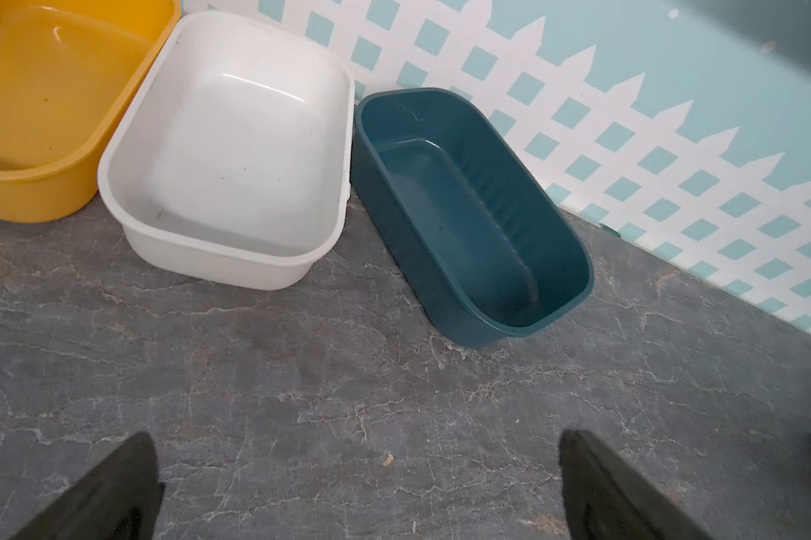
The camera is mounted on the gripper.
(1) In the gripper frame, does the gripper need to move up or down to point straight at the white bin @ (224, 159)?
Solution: Down.
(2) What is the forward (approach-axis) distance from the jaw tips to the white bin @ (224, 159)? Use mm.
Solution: 297 mm.
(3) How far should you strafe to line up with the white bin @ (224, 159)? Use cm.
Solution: 11.8 cm to the left.
